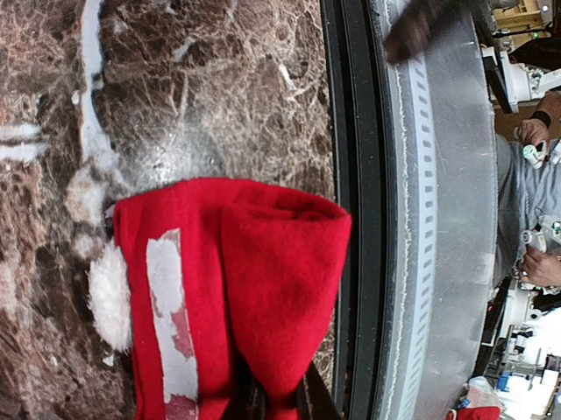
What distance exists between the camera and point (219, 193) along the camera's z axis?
0.271 feet

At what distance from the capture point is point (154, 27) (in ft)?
0.242

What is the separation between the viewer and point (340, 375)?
14.1 centimetres

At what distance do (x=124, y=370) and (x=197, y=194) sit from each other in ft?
0.183

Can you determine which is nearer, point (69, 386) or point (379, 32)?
point (69, 386)

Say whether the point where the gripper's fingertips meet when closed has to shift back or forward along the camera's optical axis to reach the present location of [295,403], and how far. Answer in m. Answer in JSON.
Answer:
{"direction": "back", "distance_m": 0.018}

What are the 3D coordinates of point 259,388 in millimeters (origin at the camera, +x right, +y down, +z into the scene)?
(-4, 46, 69)

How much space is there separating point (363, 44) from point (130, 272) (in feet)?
0.518

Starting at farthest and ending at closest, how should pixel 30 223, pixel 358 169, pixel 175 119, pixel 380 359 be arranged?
pixel 380 359 > pixel 358 169 > pixel 175 119 > pixel 30 223

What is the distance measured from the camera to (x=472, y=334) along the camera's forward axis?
38.3 centimetres

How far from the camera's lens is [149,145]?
77 mm

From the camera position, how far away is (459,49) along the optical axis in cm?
30.4

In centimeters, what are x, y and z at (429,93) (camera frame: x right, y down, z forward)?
(12.2, -9.2, 20.2)

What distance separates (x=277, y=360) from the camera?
0.233ft

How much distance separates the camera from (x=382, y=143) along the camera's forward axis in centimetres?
15.7

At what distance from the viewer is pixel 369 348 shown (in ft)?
0.517

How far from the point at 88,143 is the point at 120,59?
0.025 m

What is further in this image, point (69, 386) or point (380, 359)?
point (380, 359)

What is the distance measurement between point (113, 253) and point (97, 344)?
27 mm

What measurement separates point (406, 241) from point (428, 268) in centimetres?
5.5

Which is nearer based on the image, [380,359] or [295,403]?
[295,403]

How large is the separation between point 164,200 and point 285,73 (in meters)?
0.071

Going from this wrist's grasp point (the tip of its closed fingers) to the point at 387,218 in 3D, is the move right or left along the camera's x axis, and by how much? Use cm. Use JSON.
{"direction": "right", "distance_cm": 6.3}

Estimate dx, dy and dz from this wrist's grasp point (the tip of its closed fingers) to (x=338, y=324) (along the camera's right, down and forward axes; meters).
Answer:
(0.029, 0.003, 0.045)

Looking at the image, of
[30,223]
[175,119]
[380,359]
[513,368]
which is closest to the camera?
[30,223]

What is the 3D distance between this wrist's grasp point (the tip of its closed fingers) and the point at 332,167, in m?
0.084

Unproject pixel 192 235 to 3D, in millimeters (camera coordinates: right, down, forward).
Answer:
(-20, 6, 74)
